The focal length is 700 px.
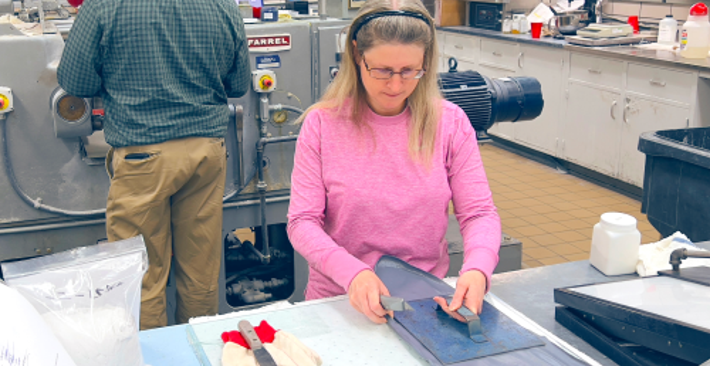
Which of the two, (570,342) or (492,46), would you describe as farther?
(492,46)

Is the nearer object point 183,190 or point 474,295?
point 474,295

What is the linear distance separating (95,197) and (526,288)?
157 centimetres

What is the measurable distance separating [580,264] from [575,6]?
3.99 meters

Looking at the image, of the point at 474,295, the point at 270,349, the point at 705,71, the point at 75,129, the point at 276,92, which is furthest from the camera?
the point at 705,71

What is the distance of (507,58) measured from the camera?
208 inches

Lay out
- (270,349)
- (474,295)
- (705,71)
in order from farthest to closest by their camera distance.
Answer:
(705,71) → (474,295) → (270,349)

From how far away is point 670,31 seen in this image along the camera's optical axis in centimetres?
452

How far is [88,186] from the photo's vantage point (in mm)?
2385

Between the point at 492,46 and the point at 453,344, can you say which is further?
the point at 492,46

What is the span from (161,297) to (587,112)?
10.8ft

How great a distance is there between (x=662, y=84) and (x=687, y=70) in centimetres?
19

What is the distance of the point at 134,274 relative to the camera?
1.03 metres

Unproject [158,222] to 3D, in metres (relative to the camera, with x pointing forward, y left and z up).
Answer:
(2.23, 0.64, -0.13)

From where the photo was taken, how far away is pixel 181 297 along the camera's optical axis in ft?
7.93

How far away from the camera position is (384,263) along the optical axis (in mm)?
1461

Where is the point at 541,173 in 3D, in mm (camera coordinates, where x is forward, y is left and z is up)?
(5030, -1288, 68)

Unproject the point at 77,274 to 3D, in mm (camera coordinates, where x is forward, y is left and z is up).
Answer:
(996, 404, -134)

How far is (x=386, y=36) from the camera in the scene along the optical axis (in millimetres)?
1465

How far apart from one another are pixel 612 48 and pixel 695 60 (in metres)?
0.55

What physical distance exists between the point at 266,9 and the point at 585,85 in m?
2.63

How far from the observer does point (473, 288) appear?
1.30 metres

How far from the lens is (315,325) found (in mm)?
1261
